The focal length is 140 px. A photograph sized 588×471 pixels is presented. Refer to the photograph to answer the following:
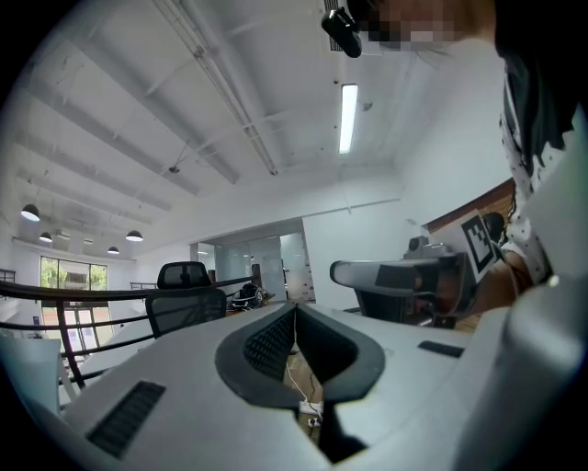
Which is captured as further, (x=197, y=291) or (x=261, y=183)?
(x=261, y=183)

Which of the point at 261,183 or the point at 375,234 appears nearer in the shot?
the point at 375,234

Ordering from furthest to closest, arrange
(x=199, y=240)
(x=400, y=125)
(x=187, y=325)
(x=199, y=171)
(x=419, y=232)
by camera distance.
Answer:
1. (x=199, y=240)
2. (x=199, y=171)
3. (x=419, y=232)
4. (x=400, y=125)
5. (x=187, y=325)

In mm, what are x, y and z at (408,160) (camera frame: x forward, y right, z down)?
(2111, 2390, -1524)

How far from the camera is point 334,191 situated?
284.3 centimetres

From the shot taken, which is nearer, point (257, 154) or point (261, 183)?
point (257, 154)

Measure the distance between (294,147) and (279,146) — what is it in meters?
0.307

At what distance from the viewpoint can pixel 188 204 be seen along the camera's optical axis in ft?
12.538

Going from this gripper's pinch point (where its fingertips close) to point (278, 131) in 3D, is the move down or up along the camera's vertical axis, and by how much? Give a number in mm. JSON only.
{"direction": "up", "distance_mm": 1957}

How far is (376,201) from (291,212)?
6.077 feet

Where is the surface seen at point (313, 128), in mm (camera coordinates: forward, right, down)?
(2158, 415, -1970)

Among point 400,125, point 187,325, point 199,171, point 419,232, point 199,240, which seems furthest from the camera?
point 199,240

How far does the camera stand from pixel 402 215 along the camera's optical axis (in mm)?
2468

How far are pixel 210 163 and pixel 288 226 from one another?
9.356 feet

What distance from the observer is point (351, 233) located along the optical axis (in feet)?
8.756

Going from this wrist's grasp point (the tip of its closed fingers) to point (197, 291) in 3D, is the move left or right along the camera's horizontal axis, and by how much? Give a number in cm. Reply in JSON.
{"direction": "left", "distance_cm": 62.8}

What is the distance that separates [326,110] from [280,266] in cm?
450.2

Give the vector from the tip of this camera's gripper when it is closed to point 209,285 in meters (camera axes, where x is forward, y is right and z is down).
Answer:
(0.718, -0.559, 0.290)

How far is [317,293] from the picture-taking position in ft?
8.614

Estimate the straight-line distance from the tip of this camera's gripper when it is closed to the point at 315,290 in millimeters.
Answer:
2795

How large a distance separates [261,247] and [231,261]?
4.581 ft

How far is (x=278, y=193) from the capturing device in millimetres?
3120

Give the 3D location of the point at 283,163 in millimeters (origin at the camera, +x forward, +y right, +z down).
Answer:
(2948, -179, -1646)

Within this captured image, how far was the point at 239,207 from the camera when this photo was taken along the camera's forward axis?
331.6cm

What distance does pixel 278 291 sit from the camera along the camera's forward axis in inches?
185.58

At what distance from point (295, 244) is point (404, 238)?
3330mm

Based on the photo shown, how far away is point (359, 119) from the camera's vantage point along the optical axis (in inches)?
72.05
